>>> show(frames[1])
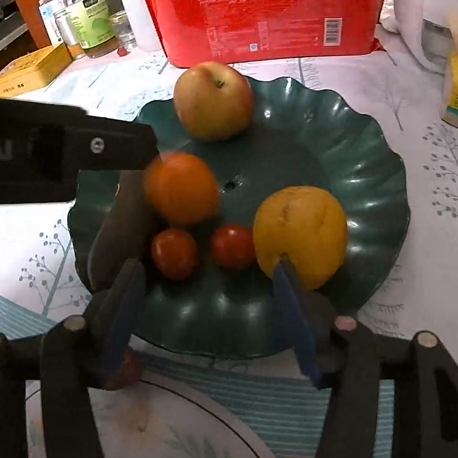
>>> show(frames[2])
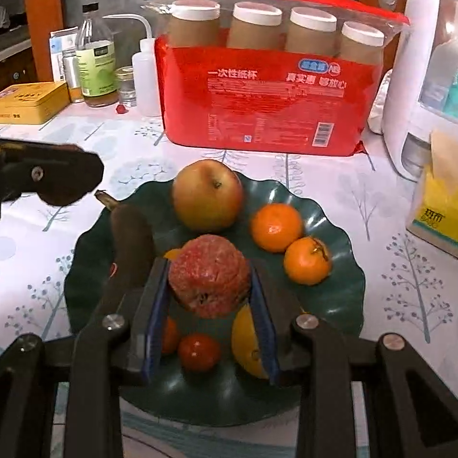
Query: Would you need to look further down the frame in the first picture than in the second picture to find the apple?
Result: no
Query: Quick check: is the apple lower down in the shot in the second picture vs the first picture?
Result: yes
